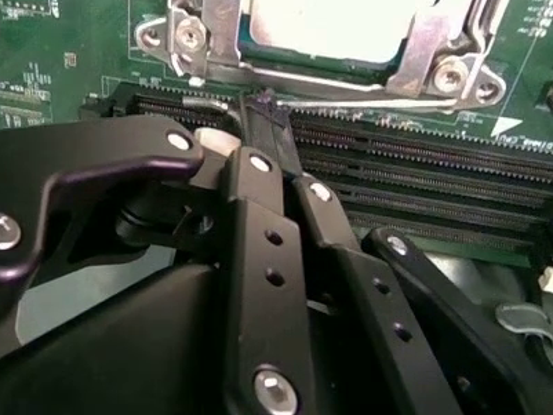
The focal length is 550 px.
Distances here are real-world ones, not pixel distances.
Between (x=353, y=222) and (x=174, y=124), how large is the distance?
8.8 cm

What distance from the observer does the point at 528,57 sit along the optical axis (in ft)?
0.481

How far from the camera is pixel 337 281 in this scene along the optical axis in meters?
0.102

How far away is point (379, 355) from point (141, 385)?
0.036m

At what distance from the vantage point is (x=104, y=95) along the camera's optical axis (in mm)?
164

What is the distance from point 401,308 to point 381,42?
7.2cm

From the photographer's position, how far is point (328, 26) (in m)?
0.136

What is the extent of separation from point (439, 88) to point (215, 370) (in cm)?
10.8

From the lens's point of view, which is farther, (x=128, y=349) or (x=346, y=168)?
(x=346, y=168)

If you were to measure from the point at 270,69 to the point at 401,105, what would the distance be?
0.125 feet

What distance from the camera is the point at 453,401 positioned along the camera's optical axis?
82 millimetres

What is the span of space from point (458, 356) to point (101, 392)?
2.72 inches

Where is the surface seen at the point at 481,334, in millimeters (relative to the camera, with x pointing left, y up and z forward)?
(-37, -23, 107)

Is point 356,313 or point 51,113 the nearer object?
point 356,313

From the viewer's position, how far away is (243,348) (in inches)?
2.74

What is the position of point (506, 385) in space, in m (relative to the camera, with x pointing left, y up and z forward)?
(-0.038, -0.029, 0.098)

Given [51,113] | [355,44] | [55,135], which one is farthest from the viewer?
[51,113]

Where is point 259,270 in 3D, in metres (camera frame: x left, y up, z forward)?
(0.003, -0.010, 0.086)

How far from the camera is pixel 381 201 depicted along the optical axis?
18.0 centimetres

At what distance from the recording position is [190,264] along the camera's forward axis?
0.091 metres

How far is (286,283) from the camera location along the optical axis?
0.087 m

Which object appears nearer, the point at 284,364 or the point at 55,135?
the point at 284,364

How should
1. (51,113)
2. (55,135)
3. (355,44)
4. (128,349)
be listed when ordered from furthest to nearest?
(51,113) > (355,44) > (55,135) > (128,349)
